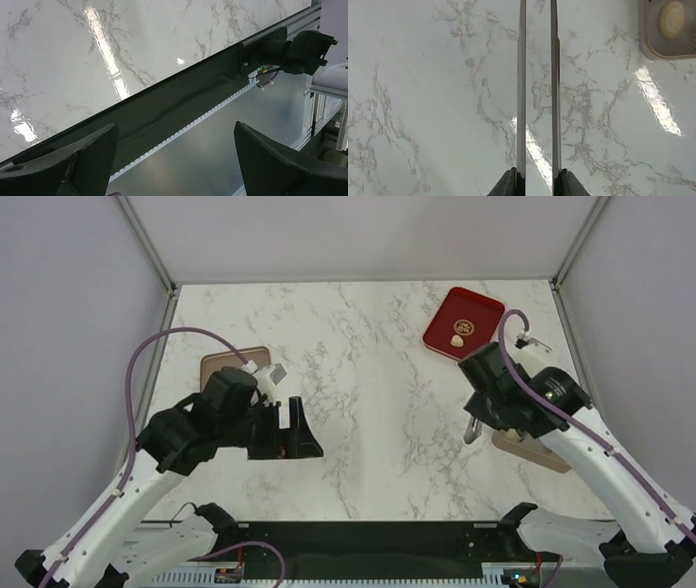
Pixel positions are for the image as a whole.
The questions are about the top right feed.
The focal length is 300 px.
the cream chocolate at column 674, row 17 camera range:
30.5 centimetres.
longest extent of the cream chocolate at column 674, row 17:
3.8 centimetres.
